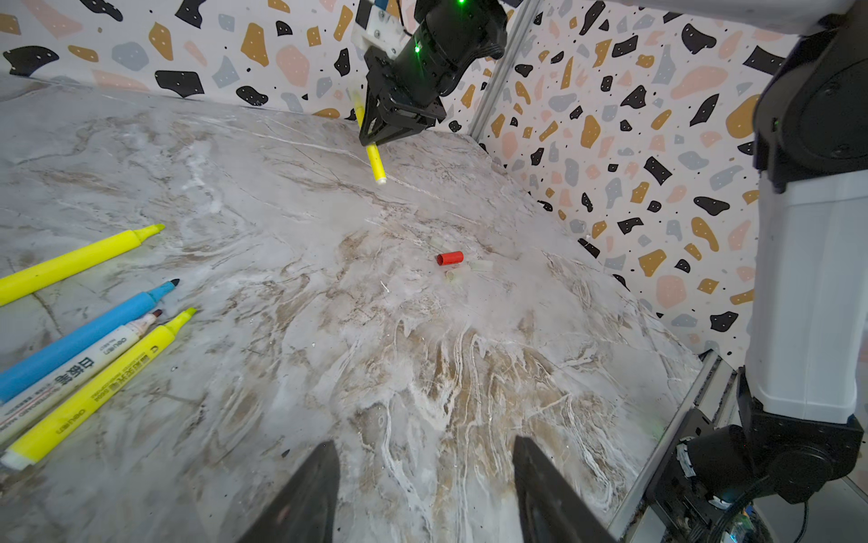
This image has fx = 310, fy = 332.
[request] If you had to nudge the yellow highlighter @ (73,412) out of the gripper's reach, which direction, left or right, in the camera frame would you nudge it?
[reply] left
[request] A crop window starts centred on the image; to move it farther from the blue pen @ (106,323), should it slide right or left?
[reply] right
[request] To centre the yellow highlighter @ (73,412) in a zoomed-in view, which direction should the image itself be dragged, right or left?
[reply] right
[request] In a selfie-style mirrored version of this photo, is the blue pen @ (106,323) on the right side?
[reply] yes
